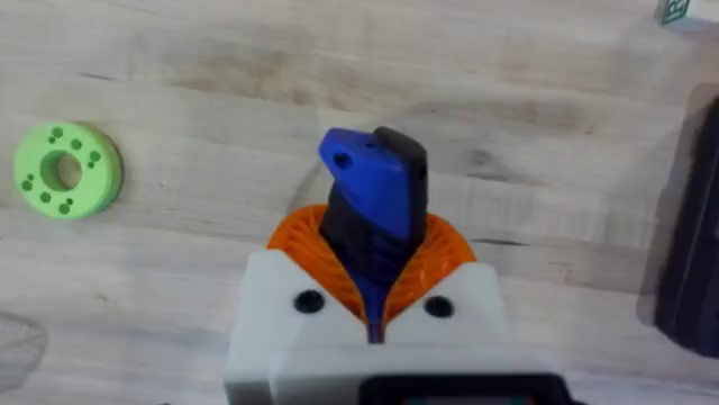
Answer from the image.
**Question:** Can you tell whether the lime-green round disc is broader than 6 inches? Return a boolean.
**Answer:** false

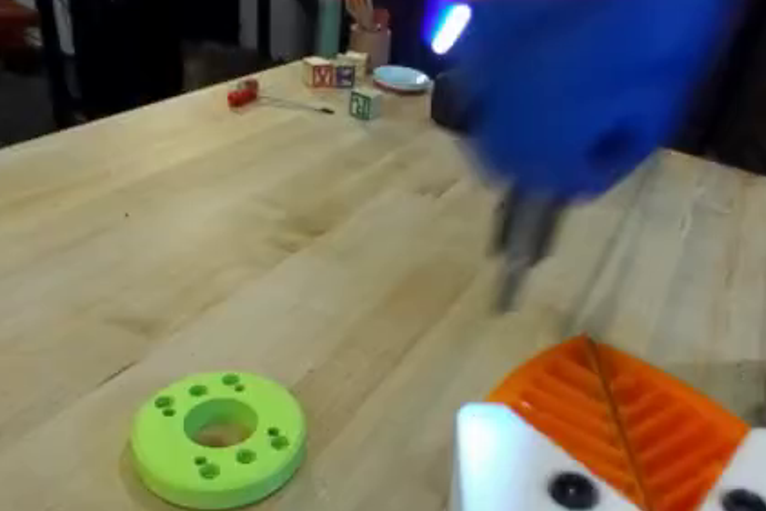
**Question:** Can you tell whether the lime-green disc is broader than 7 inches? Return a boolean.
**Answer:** false

